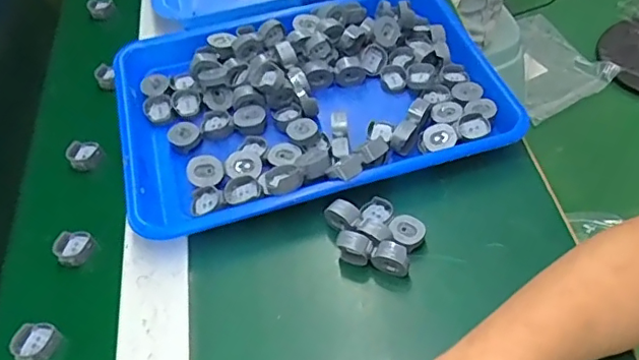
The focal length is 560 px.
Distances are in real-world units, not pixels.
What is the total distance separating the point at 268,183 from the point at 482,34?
2.106ft

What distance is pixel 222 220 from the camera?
443mm

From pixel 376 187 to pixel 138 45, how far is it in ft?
0.945

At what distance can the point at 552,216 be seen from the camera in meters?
0.433

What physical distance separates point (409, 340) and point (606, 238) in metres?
0.151

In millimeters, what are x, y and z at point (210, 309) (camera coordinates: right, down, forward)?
(-78, 95, 421)

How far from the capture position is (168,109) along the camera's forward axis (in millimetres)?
538

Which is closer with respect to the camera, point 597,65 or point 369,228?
point 369,228

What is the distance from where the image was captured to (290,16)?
1.911 feet

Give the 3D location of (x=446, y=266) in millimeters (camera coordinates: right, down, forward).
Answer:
(95, 65, 410)

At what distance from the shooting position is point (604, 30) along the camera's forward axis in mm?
1732

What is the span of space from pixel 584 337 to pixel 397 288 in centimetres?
13.9

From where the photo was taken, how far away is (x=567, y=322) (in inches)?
12.30

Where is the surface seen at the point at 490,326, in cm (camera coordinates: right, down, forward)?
(10.0, 8.6, 31.7)

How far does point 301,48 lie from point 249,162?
133 millimetres

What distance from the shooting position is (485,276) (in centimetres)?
40.3

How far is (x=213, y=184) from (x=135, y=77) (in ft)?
0.542

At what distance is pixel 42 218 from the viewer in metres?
0.494

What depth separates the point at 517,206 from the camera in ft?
1.464

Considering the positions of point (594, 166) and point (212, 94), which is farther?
point (594, 166)

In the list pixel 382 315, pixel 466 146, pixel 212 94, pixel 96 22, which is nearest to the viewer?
pixel 382 315

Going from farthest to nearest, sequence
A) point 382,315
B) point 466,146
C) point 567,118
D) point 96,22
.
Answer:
point 567,118 > point 96,22 > point 466,146 > point 382,315

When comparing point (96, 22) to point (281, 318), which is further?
point (96, 22)
